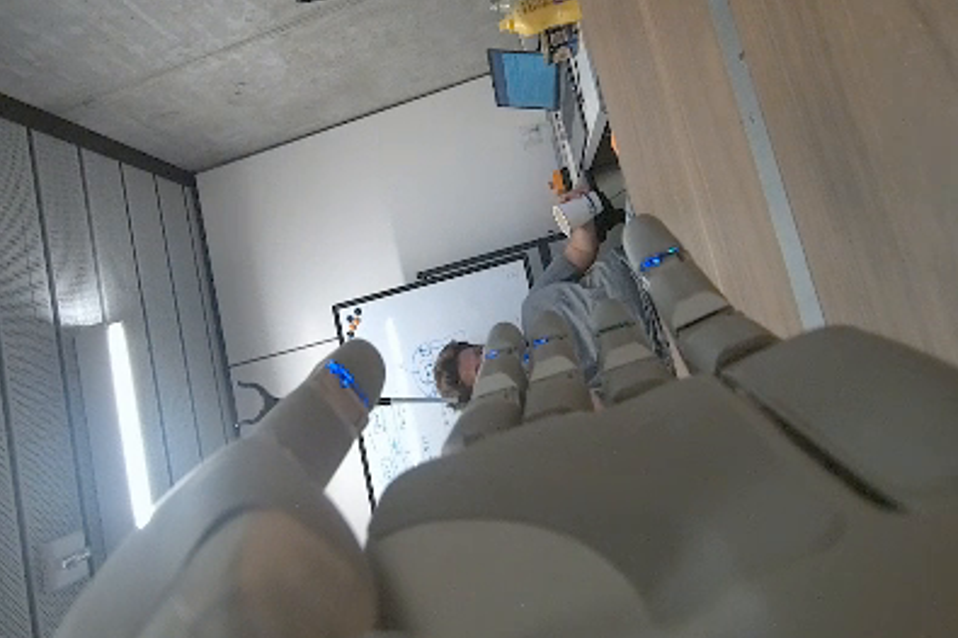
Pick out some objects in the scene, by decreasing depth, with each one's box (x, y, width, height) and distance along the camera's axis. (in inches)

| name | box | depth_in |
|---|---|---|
| whiteboard | [332, 255, 197, 245] | 80.8 |
| tube light | [107, 323, 46, 206] | 68.2 |
| white cup | [553, 194, 51, 41] | 56.1 |

